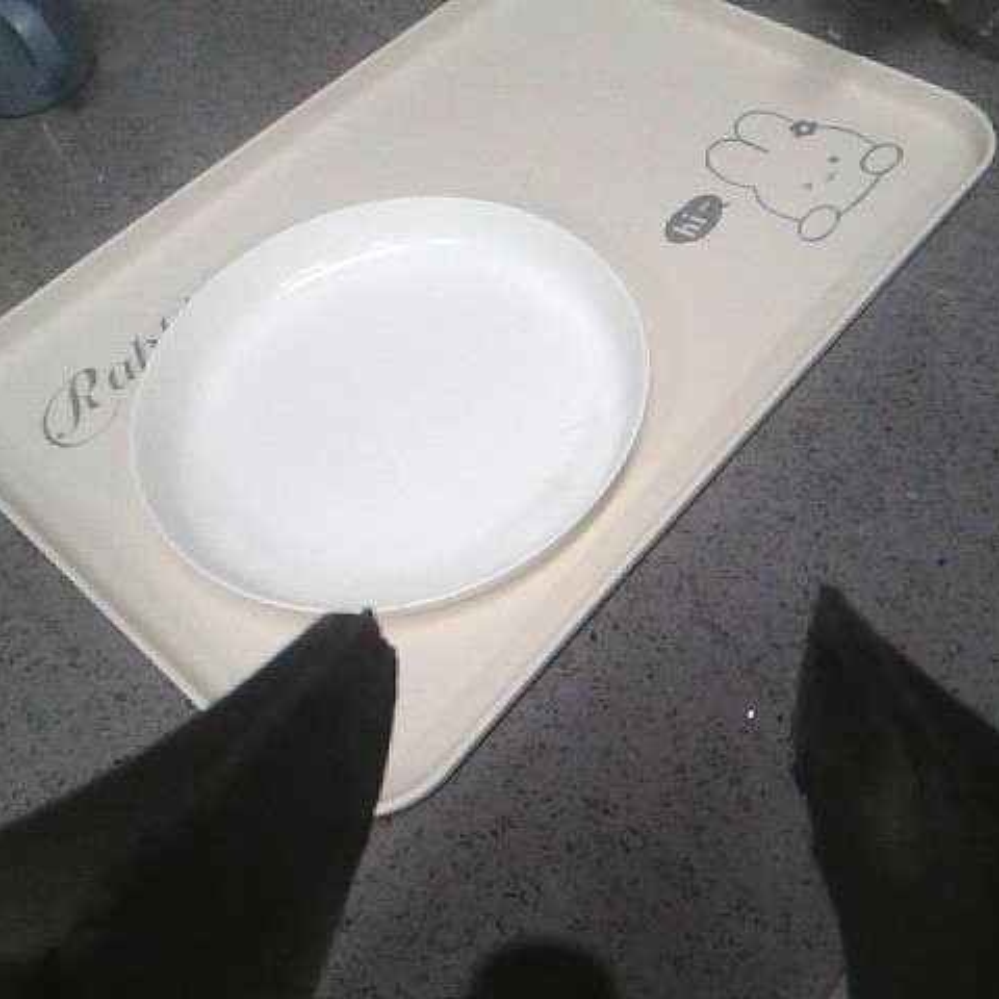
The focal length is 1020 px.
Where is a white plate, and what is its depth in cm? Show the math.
Position in the image: (392, 404)
Edge pixels: (136, 404), (644, 404)
Size in pixels = 644 - 136 = 508 px
True size ≈ 18.2 cm
Depth = focal length * true size / size in pixels = 1020 * 18.2 / 508 = 36.5 cm
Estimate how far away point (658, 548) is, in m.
0.34
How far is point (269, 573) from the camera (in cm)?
34.2
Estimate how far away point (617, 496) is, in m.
0.35
